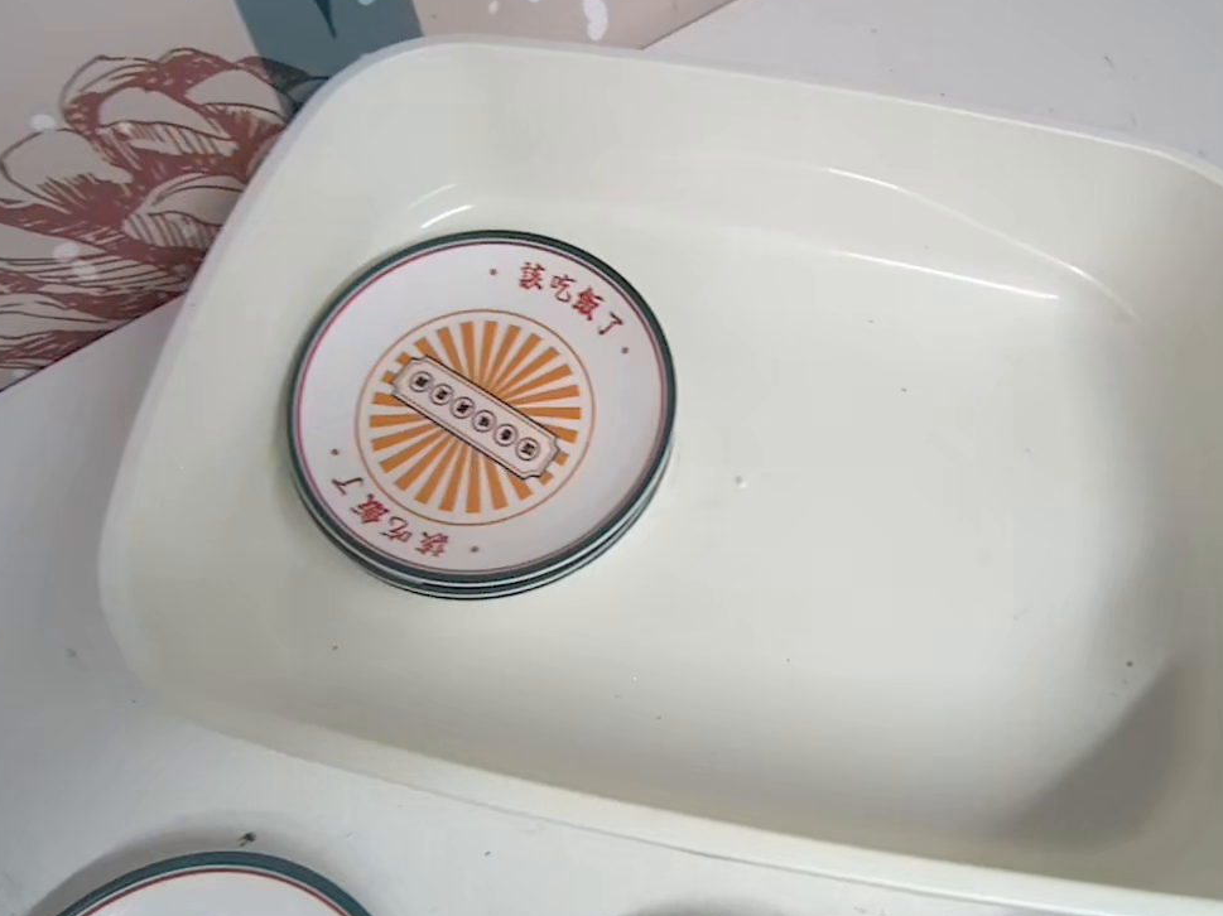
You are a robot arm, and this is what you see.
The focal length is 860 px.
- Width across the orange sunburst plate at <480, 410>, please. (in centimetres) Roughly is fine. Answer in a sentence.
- The orange sunburst plate at <480, 410> measures 18 centimetres across.
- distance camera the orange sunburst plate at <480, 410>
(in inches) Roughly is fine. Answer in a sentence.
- Looking through the camera, the orange sunburst plate at <480, 410> is about 16 inches away.
